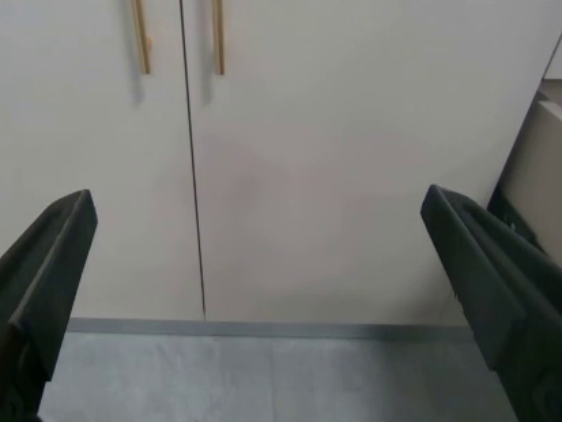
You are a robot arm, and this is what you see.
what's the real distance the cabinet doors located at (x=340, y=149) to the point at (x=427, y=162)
11.1 centimetres
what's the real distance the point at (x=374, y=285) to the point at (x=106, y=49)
49.4 centimetres
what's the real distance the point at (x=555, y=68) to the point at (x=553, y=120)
5.5 centimetres
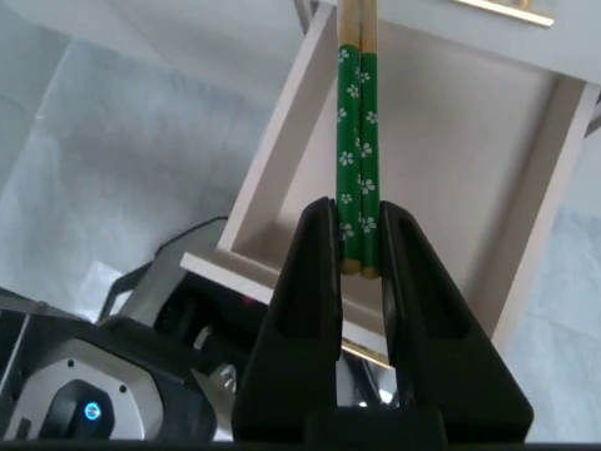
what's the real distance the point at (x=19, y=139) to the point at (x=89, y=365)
98.6 centimetres
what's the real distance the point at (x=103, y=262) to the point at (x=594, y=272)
119.0 centimetres
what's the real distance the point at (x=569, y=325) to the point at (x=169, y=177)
98.7 centimetres
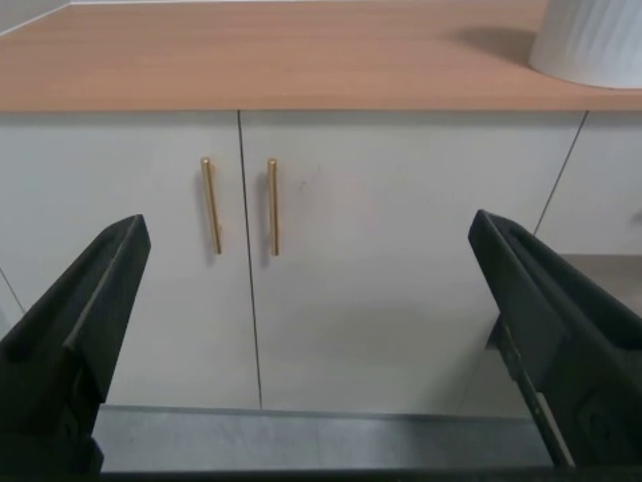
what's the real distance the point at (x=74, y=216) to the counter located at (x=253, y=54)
32.4 centimetres
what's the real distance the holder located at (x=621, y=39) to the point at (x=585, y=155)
12.5 centimetres
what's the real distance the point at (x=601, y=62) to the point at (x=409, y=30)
32.6 centimetres
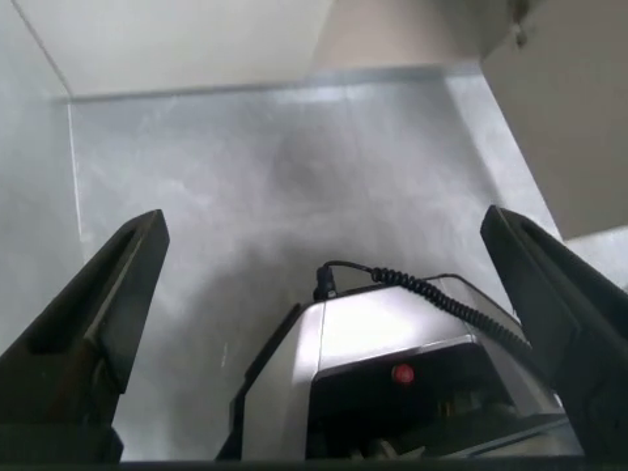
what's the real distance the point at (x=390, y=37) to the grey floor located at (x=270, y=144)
29.4 centimetres
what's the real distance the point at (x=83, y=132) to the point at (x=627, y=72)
85.4 centimetres
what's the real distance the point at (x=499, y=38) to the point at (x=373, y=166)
32.0 centimetres
